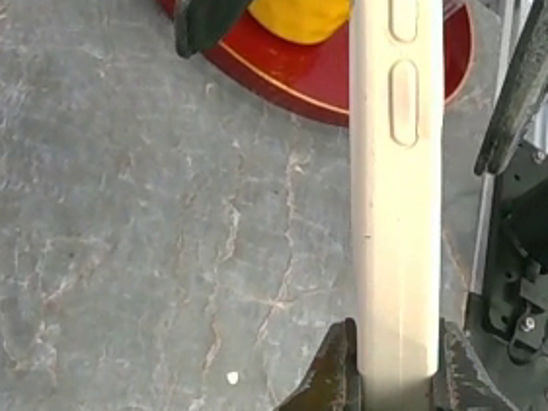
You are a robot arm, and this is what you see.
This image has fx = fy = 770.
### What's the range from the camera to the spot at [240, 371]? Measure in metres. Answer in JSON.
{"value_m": 0.434}

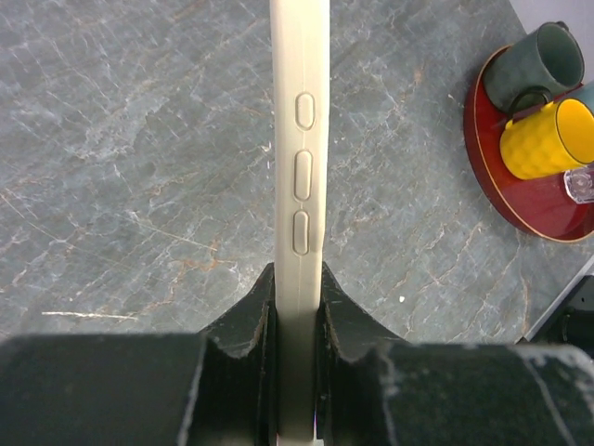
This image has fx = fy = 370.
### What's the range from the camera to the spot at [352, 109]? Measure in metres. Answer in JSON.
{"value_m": 0.430}

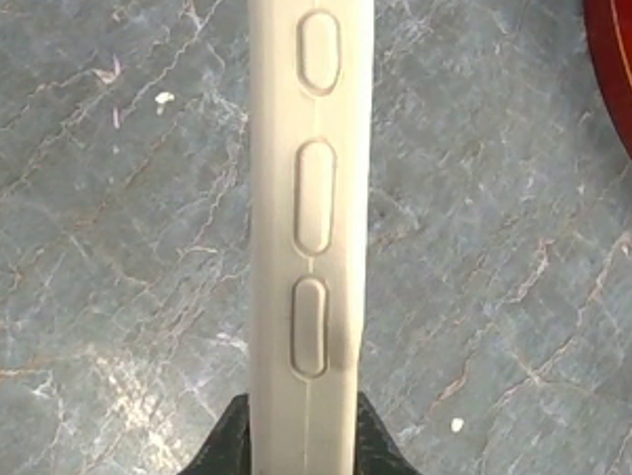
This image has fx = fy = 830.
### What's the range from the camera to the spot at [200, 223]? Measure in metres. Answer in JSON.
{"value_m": 0.349}

